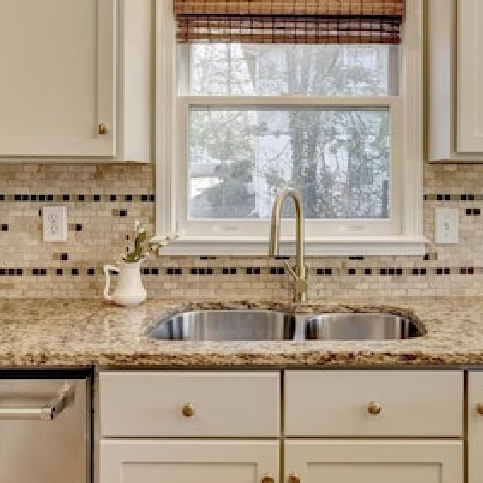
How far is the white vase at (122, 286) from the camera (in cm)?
189.5
